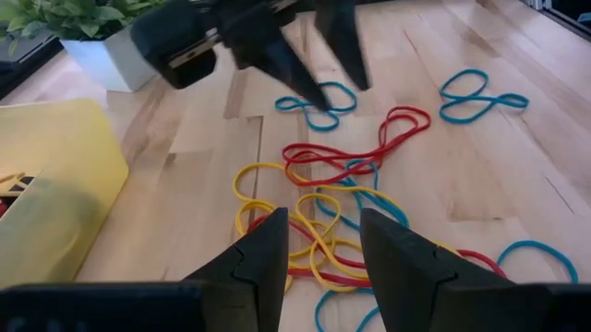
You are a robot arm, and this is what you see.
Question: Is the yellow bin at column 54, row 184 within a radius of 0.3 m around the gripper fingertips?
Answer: yes

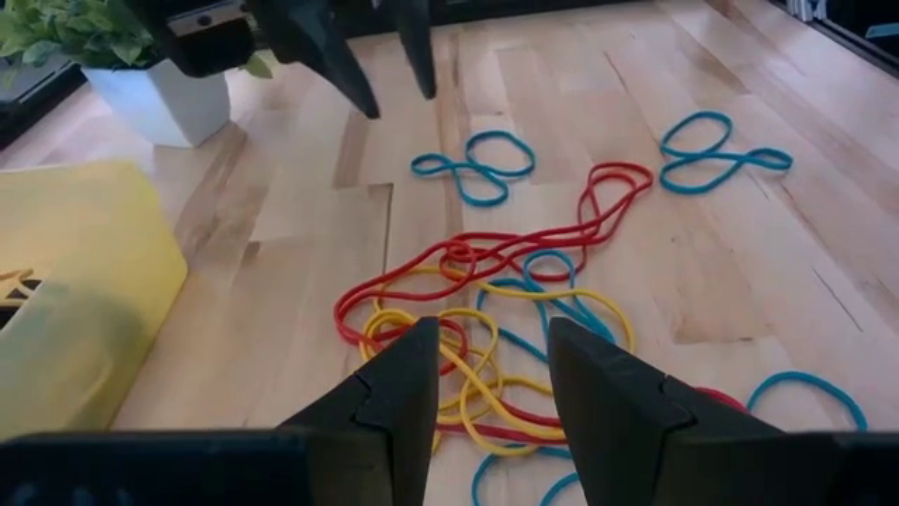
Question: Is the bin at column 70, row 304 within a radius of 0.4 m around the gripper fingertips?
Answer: yes

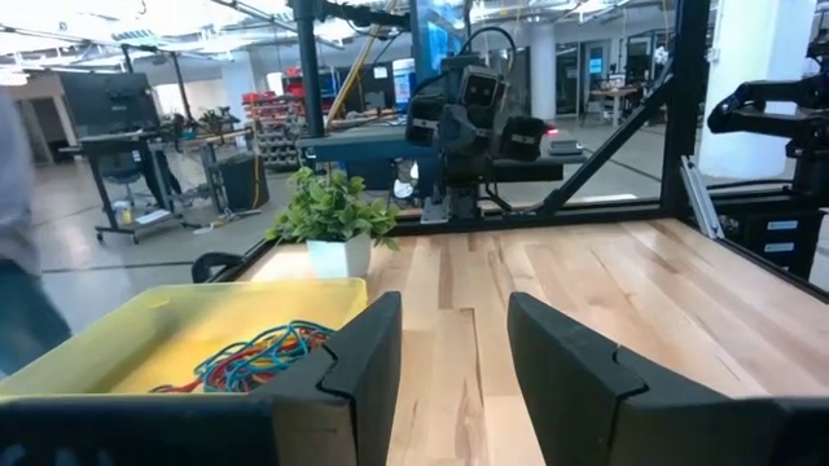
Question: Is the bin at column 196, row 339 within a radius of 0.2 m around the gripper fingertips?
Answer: no

